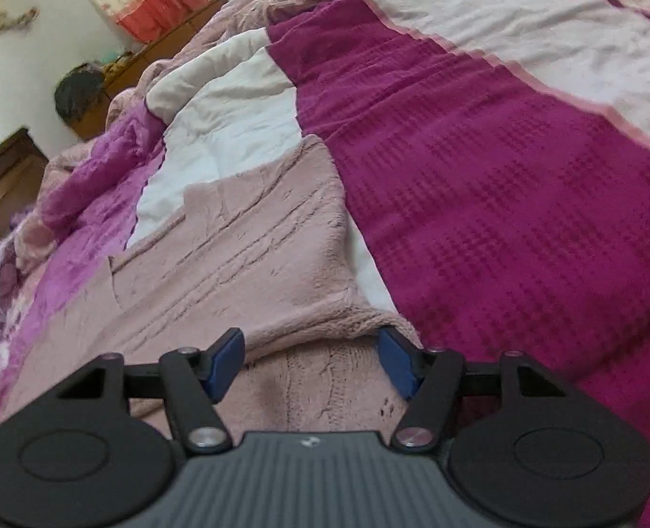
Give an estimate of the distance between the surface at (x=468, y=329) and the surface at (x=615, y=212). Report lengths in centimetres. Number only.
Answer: 9.8
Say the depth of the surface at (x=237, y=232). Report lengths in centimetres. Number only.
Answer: 27.4
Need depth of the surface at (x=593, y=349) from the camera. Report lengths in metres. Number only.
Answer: 0.106
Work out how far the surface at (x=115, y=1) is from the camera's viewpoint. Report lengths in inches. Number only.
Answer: 65.2
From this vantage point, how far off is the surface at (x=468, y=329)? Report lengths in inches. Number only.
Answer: 5.5
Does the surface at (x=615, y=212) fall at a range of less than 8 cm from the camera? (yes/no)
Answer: No
